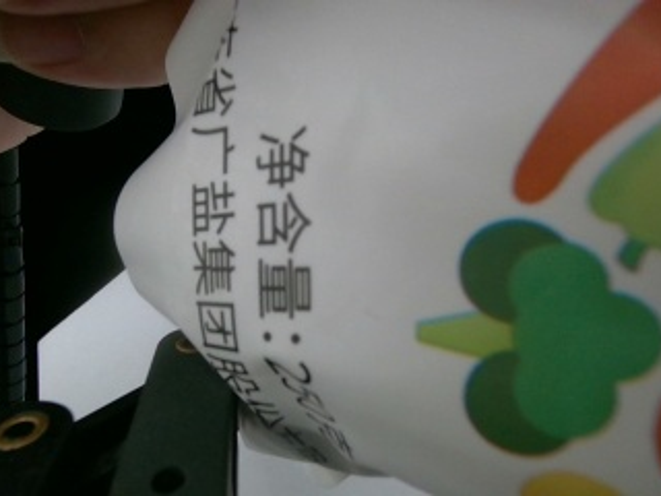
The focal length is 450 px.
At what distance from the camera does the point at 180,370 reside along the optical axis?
82mm

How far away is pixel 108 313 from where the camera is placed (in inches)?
15.26

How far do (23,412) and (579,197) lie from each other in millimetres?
84

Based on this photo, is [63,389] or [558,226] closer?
[558,226]

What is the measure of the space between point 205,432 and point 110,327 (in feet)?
1.130

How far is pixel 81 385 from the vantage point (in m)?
0.327

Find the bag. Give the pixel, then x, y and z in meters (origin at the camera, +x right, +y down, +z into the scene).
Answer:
(436, 207), at (0.012, -0.005, 0.052)

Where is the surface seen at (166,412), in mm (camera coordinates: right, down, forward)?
(-27, 27, 72)

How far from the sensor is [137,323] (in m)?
0.353

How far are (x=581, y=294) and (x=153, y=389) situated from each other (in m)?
0.067

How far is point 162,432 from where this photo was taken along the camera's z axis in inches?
2.66

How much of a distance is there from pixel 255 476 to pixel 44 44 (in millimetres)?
197

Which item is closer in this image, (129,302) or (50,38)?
(50,38)

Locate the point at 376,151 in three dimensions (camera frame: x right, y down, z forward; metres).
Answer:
(0.006, -0.012, 0.055)

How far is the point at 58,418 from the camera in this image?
70mm

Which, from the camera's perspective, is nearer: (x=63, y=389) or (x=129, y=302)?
(x=63, y=389)

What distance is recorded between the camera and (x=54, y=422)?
6.9cm

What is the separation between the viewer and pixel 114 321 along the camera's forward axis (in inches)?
14.60
